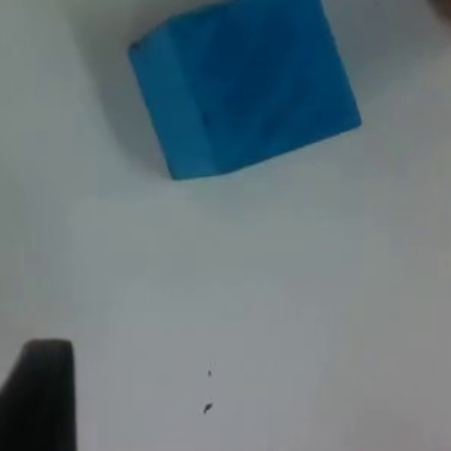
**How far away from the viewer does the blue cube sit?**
approx. 27.4 cm

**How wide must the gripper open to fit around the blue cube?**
approx. 6.4 cm

